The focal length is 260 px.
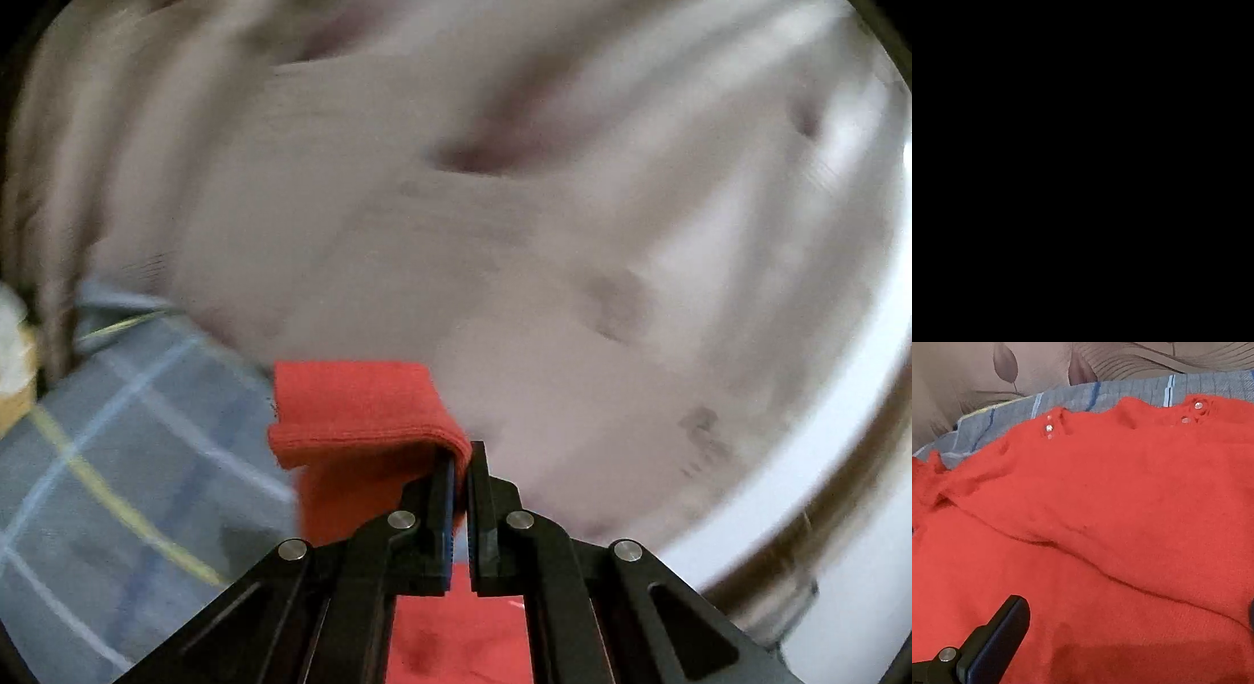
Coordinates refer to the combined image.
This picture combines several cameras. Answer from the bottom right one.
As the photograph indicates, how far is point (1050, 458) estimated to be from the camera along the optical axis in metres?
0.253

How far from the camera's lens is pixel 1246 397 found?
21.6 centimetres

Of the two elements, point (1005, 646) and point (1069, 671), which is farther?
point (1069, 671)

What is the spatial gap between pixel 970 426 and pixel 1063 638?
1.502ft

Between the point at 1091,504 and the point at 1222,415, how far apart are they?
0.133 m

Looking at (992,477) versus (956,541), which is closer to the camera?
(956,541)

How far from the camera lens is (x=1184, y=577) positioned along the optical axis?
118mm

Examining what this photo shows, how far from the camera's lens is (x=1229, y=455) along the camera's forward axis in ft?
0.483

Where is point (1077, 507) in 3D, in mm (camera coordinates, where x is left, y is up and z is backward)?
(4, 4, -187)

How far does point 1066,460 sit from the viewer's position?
0.239 metres

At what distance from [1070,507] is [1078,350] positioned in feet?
0.883

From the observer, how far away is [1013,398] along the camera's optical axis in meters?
0.452

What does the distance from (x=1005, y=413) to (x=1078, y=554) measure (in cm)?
35.7

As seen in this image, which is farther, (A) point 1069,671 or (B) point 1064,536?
(B) point 1064,536

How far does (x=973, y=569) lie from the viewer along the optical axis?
0.192 meters

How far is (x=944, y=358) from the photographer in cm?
40.4

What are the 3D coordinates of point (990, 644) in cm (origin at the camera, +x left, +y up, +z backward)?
(3.4, -4.3, -7.8)

